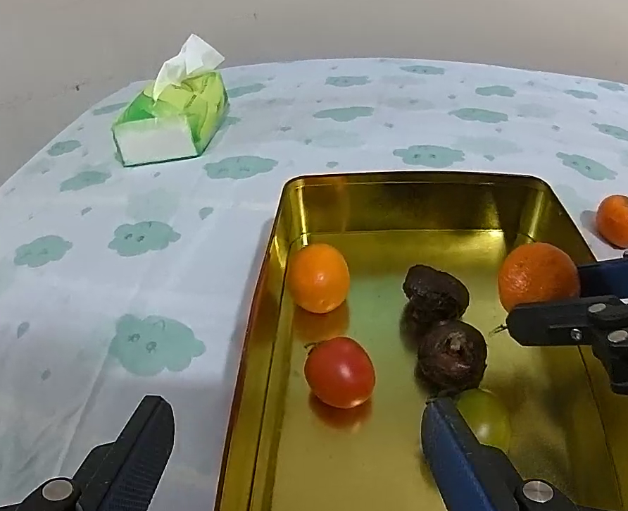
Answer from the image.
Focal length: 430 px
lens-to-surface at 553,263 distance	17.2 centimetres
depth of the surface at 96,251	32.0 centimetres
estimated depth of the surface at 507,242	28.0 centimetres
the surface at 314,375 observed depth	19.1 centimetres
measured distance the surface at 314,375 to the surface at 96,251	22.6 centimetres
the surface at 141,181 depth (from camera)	40.3 centimetres
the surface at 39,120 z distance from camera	102.6 centimetres
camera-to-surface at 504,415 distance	16.2 centimetres
